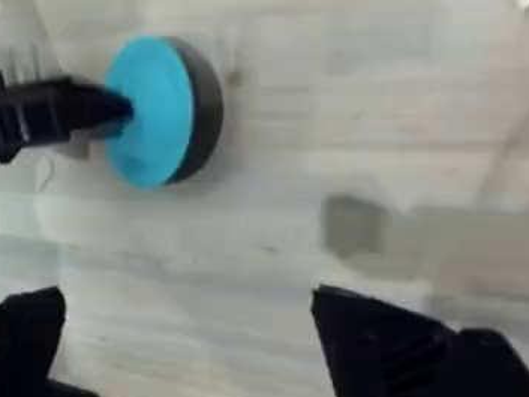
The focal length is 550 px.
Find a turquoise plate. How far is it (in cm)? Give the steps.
Pixel: (146, 110)
Opposite edges: (152, 186), (171, 37)
Apparent size = sqrt((171 - 152)**2 + (186 - 37)**2) = 150 px
Real size ~ 10.9 cm
Distance from the camera = focal length * real size / apparent size = 550 * 10.9 / 150 = 40.0 cm
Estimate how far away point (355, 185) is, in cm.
37.1
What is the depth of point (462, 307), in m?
0.35
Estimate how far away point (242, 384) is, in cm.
45.5
